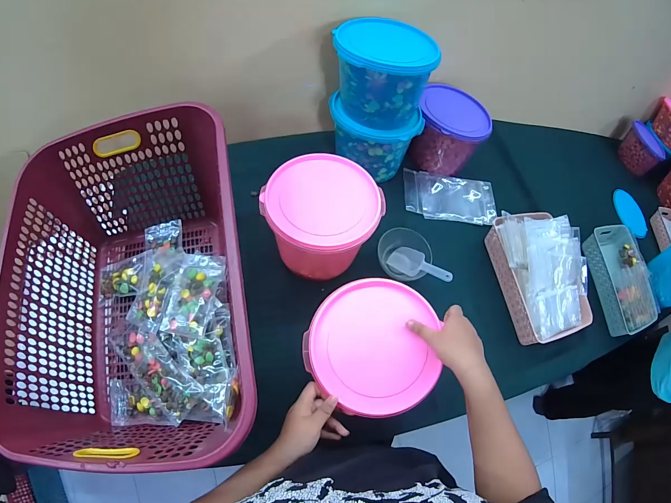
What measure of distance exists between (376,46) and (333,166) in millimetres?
263

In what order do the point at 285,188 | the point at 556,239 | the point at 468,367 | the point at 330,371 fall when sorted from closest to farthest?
the point at 468,367, the point at 330,371, the point at 285,188, the point at 556,239

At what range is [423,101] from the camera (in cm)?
80.0

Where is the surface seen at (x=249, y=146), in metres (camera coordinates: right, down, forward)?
(-0.208, -0.267, 0.804)

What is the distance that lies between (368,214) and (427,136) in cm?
34.7

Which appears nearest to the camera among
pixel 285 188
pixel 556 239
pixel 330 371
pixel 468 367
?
pixel 468 367

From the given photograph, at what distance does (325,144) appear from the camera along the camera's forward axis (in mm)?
950

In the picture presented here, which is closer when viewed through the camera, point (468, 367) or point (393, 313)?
point (468, 367)

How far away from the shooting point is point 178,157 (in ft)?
1.978

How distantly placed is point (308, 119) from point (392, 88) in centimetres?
31.2

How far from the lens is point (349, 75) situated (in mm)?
619

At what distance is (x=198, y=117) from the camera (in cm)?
53.3

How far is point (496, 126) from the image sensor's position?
1.027 m

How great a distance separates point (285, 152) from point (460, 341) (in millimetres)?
644

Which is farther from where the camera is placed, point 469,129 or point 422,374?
point 469,129

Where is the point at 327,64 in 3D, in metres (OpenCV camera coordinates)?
(-0.009, -0.482, 0.782)

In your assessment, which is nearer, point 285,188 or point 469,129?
point 285,188

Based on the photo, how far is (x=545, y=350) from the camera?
0.709m

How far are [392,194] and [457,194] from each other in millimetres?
188

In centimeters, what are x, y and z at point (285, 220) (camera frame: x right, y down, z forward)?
(-8.6, -5.5, 58.8)

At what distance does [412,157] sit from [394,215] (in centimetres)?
17.9

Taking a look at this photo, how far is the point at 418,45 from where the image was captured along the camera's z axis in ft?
1.913

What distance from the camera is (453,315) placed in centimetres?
49.6
